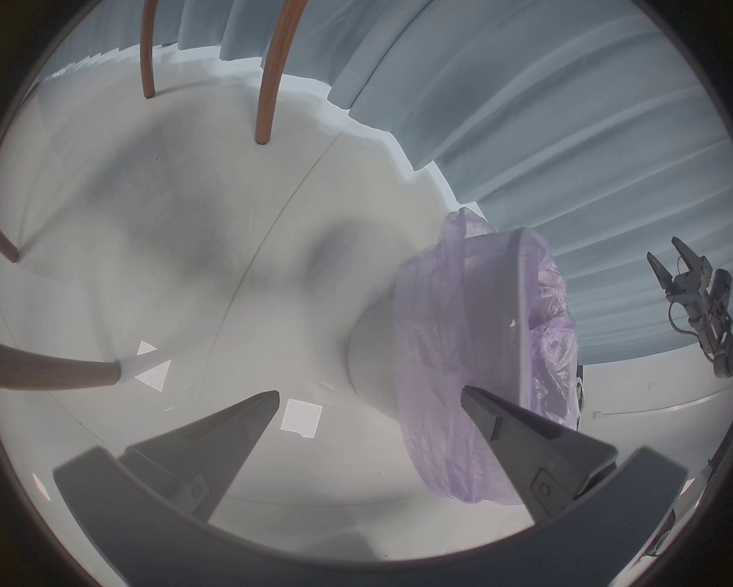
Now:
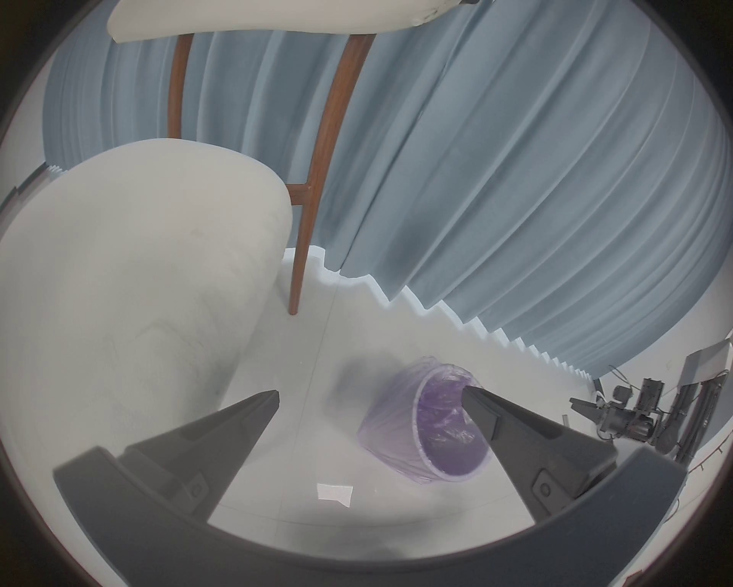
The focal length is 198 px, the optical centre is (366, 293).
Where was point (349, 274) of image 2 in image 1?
[361, 118]
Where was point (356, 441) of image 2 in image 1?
[325, 364]
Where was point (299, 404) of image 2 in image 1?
[231, 280]
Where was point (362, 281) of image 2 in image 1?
[378, 138]
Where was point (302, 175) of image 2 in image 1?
out of view
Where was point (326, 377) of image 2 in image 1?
[292, 241]
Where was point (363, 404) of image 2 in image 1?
[349, 303]
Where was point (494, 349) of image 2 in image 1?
hidden
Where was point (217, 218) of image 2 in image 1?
out of view
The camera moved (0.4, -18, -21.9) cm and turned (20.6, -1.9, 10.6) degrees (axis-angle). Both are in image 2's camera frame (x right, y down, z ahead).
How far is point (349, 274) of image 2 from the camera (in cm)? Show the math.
Same point in image 1: (361, 118)
Lens distortion: too large to triangulate
Depth by eye: about 70.9 cm
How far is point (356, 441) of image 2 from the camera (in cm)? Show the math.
Same point in image 1: (325, 364)
Lens distortion: too large to triangulate
Depth by eye: about 43.9 cm
